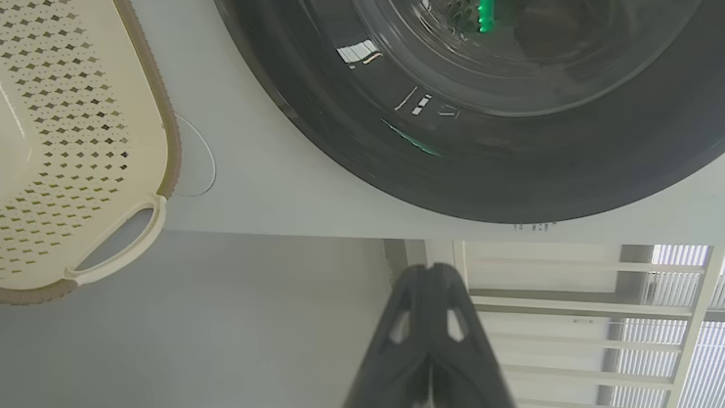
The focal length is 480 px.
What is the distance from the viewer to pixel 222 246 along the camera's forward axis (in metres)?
0.769

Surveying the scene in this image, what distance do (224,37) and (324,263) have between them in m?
0.741

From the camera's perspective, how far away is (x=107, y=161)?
47.8cm

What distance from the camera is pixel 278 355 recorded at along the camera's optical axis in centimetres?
92.8

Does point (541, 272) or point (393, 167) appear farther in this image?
point (541, 272)

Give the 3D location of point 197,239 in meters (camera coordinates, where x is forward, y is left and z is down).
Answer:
(0.715, 0.226, 0.050)

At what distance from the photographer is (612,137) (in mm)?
354

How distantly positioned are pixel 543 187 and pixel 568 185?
0.020 metres

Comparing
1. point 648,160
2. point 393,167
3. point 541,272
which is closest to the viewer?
point 648,160

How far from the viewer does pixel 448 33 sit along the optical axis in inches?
15.84

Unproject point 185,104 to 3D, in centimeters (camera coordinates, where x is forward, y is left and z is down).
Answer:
(50.0, 17.2, -9.8)

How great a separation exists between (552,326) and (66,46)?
5.400 feet

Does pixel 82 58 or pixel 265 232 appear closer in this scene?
pixel 82 58

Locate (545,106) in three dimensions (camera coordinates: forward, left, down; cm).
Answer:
(37.5, -15.2, -8.1)

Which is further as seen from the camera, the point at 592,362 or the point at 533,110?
the point at 592,362

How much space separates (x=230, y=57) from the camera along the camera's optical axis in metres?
0.454

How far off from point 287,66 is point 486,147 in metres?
0.175

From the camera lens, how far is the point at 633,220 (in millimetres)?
419

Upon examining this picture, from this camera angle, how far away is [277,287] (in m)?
0.928

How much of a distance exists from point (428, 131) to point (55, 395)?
17.51 inches

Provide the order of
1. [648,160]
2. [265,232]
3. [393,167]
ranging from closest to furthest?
[648,160]
[393,167]
[265,232]

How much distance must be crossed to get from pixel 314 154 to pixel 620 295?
141.7cm

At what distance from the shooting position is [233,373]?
0.792m
